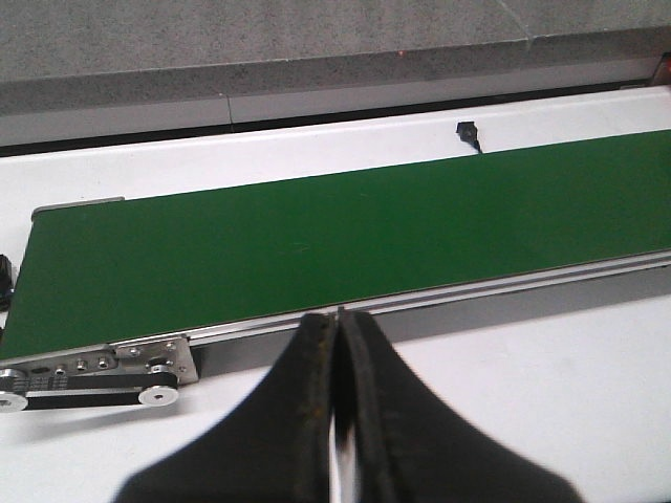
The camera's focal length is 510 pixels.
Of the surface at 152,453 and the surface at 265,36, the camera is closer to the surface at 152,453.
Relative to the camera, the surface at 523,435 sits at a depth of 393 mm.
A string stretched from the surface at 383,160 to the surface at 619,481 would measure 386 mm.
